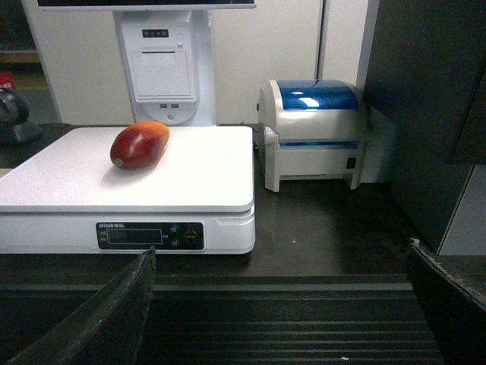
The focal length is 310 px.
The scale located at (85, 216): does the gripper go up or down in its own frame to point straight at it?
Down.
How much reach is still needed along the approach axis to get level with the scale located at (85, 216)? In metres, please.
0.22 metres.
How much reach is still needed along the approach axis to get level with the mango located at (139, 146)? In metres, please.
0.31 metres.
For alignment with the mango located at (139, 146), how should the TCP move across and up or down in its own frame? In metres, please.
0.16 metres left / 0.09 metres down.
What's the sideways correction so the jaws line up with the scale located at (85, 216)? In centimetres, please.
21 centimetres left.
